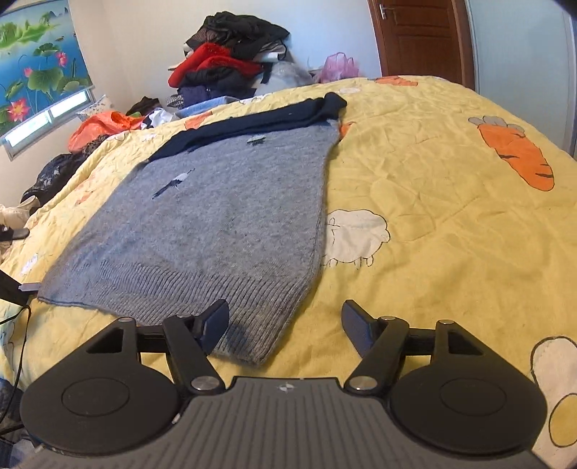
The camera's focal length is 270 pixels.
viewer distance to the orange bag at (104, 126) (m)	0.96
direct distance the orange bag at (104, 126)–the brown wooden door at (421, 40) (m)	2.38
depth to the gray sweater at (202, 224) (m)	0.27
deeper of the bed at (432, 224) and the point at (346, 40)	point at (346, 40)
measured distance the bed at (432, 224) to the gray sweater at (202, 224) (m)	0.21
distance the point at (346, 40) to the point at (505, 343) (m)	2.47
Euclidean the point at (123, 62)–the point at (316, 93) (m)	2.93
camera distance the brown wooden door at (421, 40) minus the point at (372, 296) (m)	1.40
